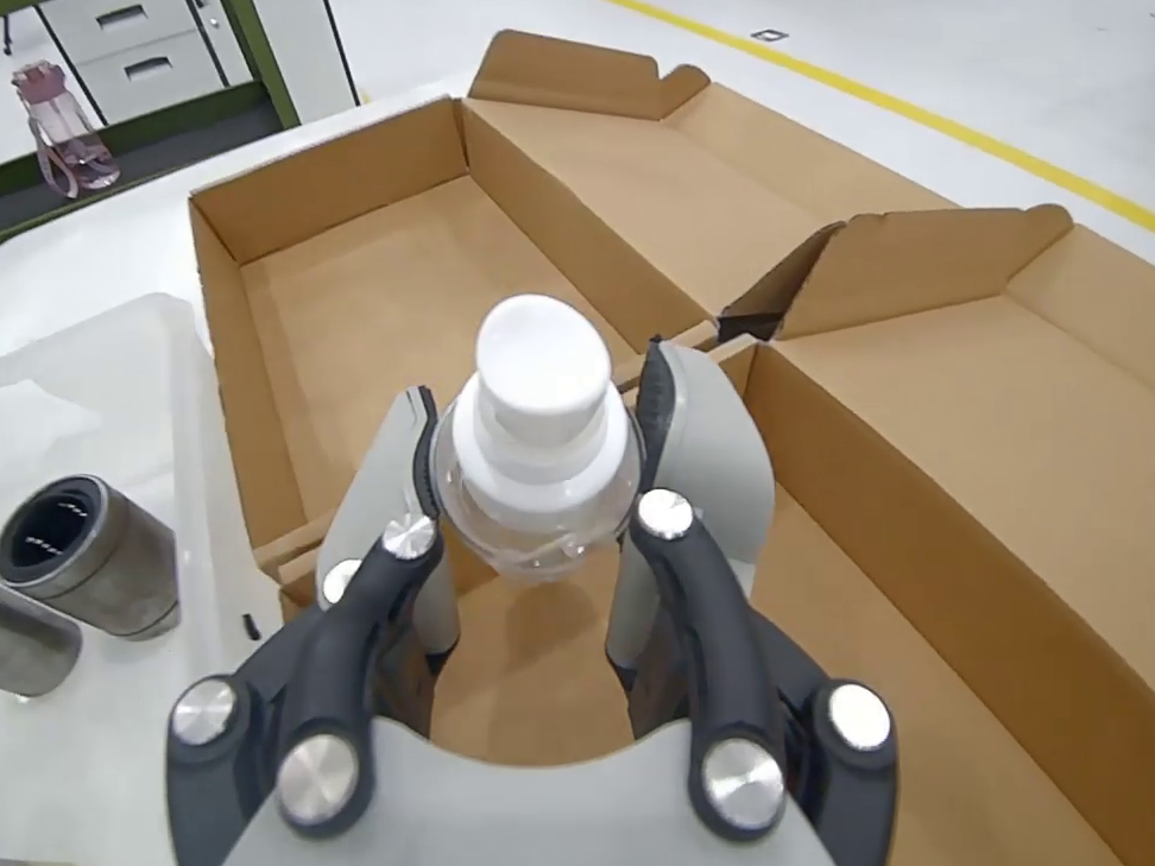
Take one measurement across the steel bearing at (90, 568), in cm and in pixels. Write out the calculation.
Real span ≈ 5.3 cm
Edges: (69, 615), (125, 496)
Span in the image = √((125 − 69)² + (615 − 496)²) = 132 px
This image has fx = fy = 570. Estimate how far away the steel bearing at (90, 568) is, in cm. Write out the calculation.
Depth = focal length × real span / span in the image = 570 × 5.3 / 132 = 22.9 cm
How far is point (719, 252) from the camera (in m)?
0.30
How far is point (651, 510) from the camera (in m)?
0.09
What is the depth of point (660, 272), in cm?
27.9
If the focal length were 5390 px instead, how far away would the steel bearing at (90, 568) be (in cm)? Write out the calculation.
Depth = focal length × real span / span in the image = 5390 × 5.3 / 132 = 216.4 cm
